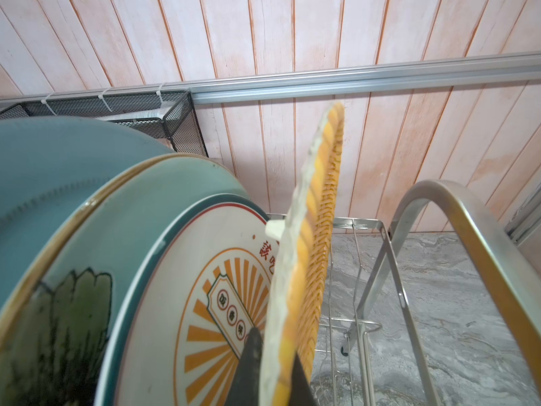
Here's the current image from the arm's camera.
A string stretched from the orange sunburst plate seen at x=203, y=317 to the dish rack seen at x=460, y=217 would measure 13 cm.
From the lens, the orange sunburst plate seen at x=203, y=317 is about 11 cm away.
In the depth comparison of the surface at x=11, y=315 and the surface at x=44, y=126, the closer one is the surface at x=11, y=315.
From the lens, the surface at x=195, y=219 is about 11 cm away.
